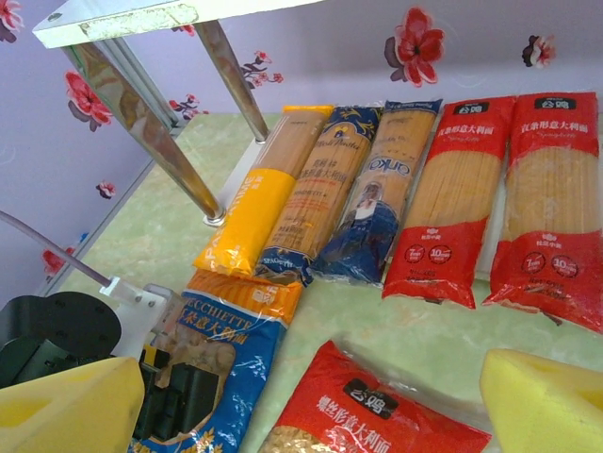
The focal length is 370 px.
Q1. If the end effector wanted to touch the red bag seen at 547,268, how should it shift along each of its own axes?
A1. Move the gripper 199 millimetres right, 84 millimetres down and 189 millimetres forward.

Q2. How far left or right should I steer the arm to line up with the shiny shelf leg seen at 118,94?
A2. Roughly 187 millimetres left.

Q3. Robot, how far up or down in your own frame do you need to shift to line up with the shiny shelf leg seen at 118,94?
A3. Offset is 40 millimetres up.

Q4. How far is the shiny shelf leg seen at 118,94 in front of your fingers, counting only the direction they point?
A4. About 314 millimetres along the axis.

